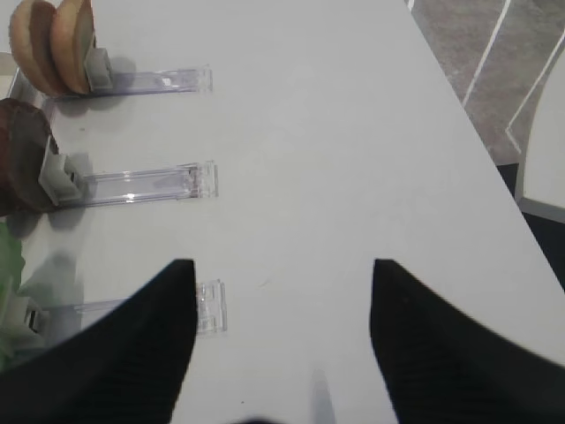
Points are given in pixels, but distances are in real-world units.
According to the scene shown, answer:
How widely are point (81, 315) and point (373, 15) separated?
502 mm

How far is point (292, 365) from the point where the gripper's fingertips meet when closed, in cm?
20.8

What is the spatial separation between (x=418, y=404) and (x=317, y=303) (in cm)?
25.4

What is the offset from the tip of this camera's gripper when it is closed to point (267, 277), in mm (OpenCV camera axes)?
(-13, 39, 226)

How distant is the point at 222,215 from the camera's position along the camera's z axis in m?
0.383

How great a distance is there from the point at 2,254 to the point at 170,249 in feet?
0.386

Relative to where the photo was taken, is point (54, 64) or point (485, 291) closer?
point (485, 291)

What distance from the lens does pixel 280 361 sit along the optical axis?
0.310 metres

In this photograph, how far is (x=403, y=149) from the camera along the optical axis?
1.431 ft

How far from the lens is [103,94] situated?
474 millimetres

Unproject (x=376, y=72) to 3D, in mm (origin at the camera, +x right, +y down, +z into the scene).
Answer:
(108, -148, 510)

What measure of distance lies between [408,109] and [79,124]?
348 mm

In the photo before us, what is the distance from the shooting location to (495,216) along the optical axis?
38.9cm

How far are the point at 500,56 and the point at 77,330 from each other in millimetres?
1847

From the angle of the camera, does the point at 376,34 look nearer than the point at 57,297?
No

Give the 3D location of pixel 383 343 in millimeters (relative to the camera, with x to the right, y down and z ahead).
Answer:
(25, 36, 109)

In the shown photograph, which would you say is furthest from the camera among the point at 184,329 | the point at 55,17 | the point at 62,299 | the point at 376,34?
the point at 376,34

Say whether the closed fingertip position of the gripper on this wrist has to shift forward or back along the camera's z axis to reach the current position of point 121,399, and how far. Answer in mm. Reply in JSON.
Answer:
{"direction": "back", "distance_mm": 53}

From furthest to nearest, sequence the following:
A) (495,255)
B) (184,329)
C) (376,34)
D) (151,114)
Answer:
(376,34), (151,114), (495,255), (184,329)

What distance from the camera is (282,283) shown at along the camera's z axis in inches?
13.59

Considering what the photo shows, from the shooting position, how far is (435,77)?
0.507 meters

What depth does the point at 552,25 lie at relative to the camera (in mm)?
1884

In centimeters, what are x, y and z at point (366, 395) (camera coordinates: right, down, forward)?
(5.6, 13.5, 29.8)

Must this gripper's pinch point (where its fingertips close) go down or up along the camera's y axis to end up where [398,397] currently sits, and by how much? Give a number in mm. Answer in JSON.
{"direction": "down", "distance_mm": 20}

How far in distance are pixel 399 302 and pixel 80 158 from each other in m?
0.397

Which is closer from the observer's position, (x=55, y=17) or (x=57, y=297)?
(x=57, y=297)

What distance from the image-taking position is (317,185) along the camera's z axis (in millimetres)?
406
